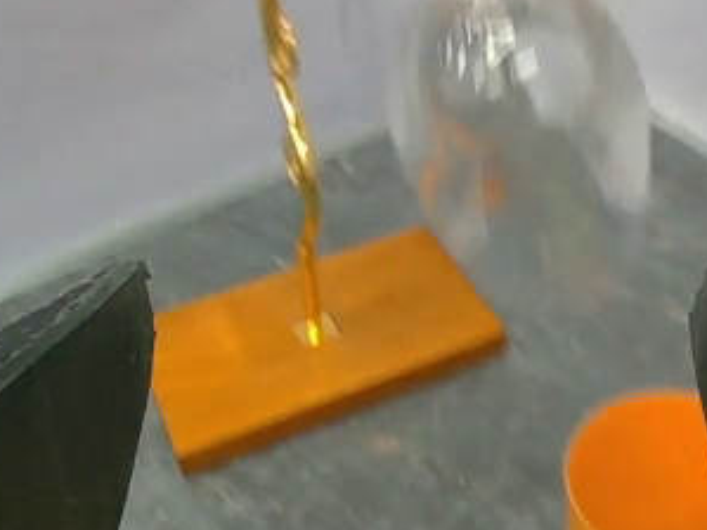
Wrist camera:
> how far the point at column 114, row 524 from the point at column 209, row 181
Report lengths in centimetres.
72.2cm
> I'm trying to tell which is farther from the camera, the point at column 526, row 436 or the point at column 69, row 280.
the point at column 69, row 280
> Tell me which of the point at column 114, row 524 and the point at column 322, row 256 is more distant from the lens.
the point at column 322, row 256
> Camera-to-point at column 346, row 415 range, in centimetres?
62.6cm
